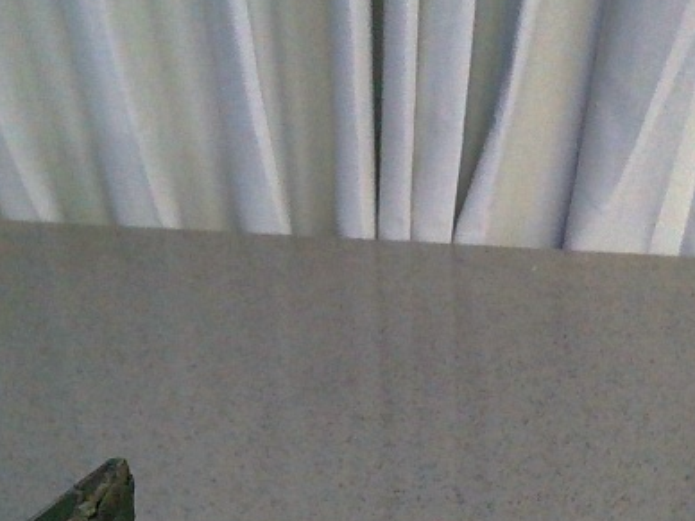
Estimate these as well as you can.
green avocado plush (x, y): not in view
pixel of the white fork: can't see any white fork
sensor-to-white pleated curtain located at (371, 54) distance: 62 cm
